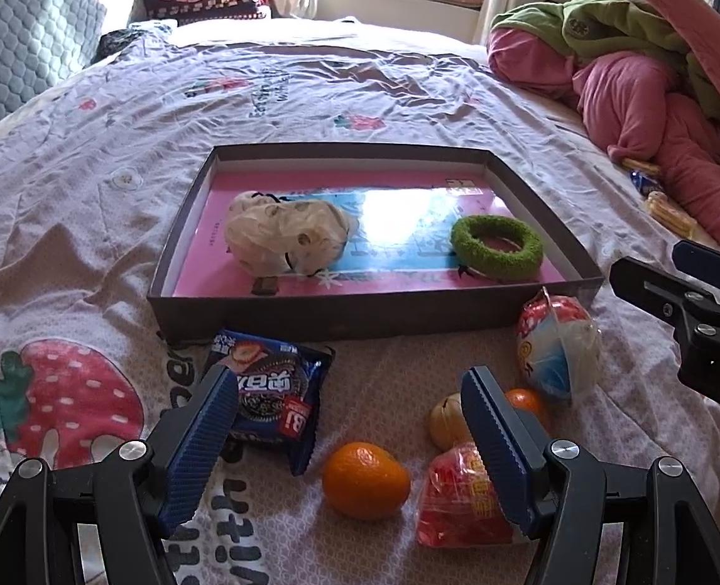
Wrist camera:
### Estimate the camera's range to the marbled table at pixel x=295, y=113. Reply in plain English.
I can't see the marbled table here.

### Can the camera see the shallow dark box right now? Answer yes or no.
Yes.

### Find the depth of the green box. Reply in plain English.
I can't find the green box in this picture.

